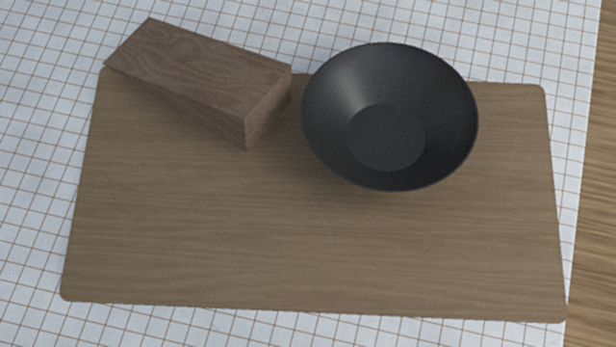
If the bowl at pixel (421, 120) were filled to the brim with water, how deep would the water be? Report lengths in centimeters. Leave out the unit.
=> 4.0
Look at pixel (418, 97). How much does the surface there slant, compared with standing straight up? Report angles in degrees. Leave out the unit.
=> 50
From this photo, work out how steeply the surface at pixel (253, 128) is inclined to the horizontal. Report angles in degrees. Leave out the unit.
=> 90
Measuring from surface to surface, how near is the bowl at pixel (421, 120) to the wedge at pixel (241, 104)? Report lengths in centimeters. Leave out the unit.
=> 1.7
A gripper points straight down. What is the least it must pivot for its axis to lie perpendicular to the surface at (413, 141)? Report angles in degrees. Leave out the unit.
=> 0
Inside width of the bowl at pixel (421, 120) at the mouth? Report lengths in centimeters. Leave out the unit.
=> 15.8
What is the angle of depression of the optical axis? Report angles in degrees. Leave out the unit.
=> 61
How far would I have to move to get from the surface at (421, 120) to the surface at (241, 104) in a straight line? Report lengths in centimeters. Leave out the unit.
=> 17.6
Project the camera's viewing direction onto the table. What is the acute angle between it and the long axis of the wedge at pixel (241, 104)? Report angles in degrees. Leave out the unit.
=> 57
